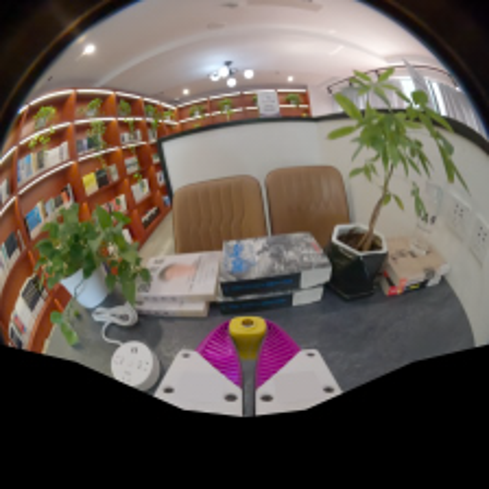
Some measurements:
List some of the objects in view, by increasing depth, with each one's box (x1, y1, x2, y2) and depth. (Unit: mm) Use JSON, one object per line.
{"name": "white round power strip", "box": [111, 341, 159, 391], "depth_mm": 240}
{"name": "black plant pot", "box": [325, 225, 389, 299], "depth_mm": 308}
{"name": "book", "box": [216, 286, 323, 314], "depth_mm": 350}
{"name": "book", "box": [220, 234, 332, 297], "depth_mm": 353}
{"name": "book", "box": [135, 297, 210, 317], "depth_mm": 366}
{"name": "book", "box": [135, 251, 220, 301], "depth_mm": 406}
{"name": "brown leather chair", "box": [172, 175, 266, 253], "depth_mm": 826}
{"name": "brown leather chair", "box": [266, 166, 349, 247], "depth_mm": 879}
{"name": "book", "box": [83, 172, 98, 196], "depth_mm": 1448}
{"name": "green potted plant", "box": [286, 94, 301, 107], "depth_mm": 3359}

